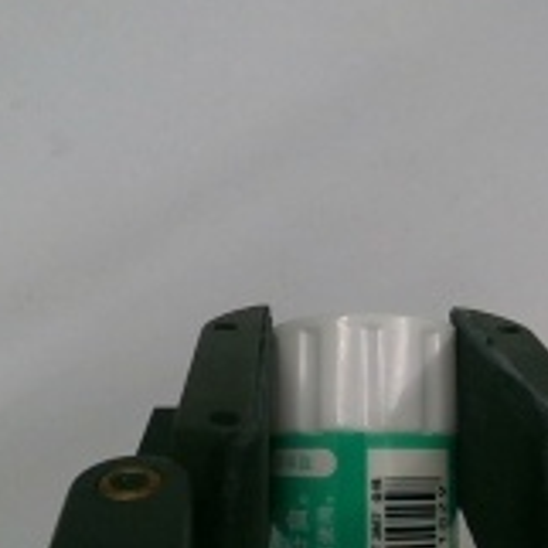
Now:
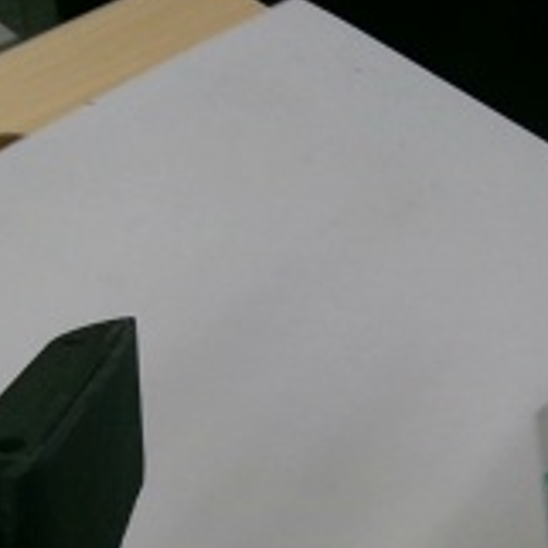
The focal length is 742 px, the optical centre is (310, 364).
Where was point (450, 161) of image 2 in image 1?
out of view
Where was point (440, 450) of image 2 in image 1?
out of view
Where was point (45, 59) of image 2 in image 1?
out of view
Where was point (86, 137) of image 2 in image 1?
out of view
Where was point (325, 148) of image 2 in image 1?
out of view
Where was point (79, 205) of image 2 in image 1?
out of view
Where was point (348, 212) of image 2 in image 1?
out of view
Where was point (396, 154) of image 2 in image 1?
out of view
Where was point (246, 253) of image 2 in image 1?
out of view
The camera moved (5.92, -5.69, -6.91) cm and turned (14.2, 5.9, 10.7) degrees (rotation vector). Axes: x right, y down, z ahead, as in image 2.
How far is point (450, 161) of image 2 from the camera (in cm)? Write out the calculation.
In image 1: out of view, so can't triangulate
Depth ≈ 46.5 cm
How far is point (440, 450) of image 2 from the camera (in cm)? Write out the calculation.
In image 1: out of view, so can't triangulate
Depth ≈ 34.6 cm
